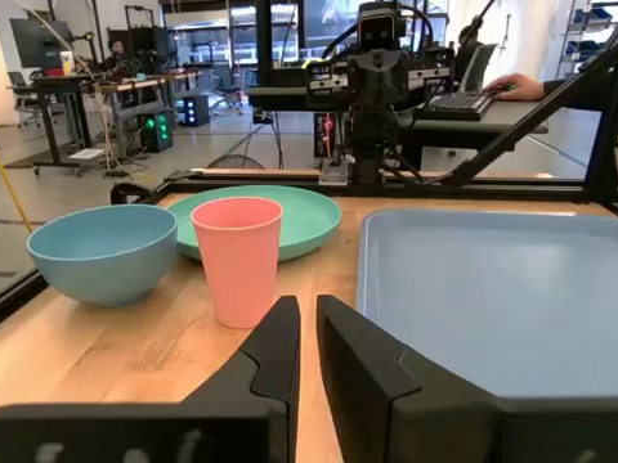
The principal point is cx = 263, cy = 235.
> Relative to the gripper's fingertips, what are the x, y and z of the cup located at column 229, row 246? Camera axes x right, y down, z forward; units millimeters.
[-38, -11, 231]
